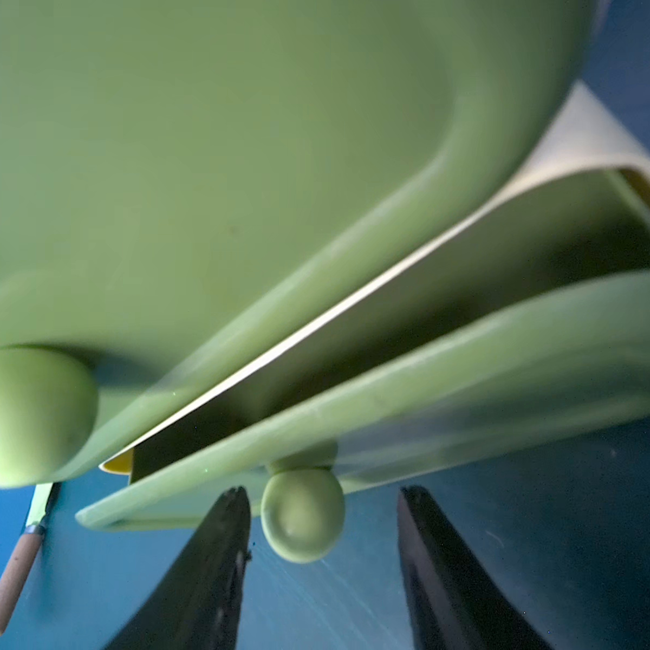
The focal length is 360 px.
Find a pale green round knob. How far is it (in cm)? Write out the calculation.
Position in the image: (15, 414)
Opposite edges: (9, 487), (20, 347)
Size in the image = √((20 - 9)² + (487 - 347)²) = 140 px
Physical size ≈ 2.2 cm
Depth = focal length × physical size / size in the image = 360 × 2.2 / 140 = 5.7 cm
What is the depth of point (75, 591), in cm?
30.5
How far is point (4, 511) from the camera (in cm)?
51.0
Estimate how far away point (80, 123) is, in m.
0.035
